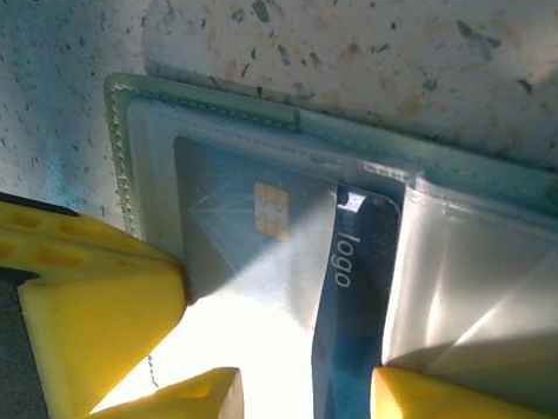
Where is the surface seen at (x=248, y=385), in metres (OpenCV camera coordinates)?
(-0.008, 0.047, 0.121)

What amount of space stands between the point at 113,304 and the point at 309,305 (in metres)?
0.042

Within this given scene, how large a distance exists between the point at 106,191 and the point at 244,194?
0.072m

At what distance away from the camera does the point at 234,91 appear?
3.81 inches

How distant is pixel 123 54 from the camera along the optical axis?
0.388ft

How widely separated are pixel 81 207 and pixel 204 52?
9.2 cm

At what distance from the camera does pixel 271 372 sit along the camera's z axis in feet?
0.367

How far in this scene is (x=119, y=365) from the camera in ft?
0.339

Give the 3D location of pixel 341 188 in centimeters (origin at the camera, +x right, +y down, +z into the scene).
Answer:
(1.1, -0.4, 8.0)

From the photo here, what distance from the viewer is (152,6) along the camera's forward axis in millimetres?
105

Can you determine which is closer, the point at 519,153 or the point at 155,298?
the point at 519,153

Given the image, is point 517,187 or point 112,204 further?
point 112,204

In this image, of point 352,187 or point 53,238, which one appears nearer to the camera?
point 352,187

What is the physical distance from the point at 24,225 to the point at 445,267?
0.102 meters

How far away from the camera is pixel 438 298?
0.074 m

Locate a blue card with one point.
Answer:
(353, 308)

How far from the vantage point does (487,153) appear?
66 mm

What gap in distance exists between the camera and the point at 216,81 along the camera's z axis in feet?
0.327
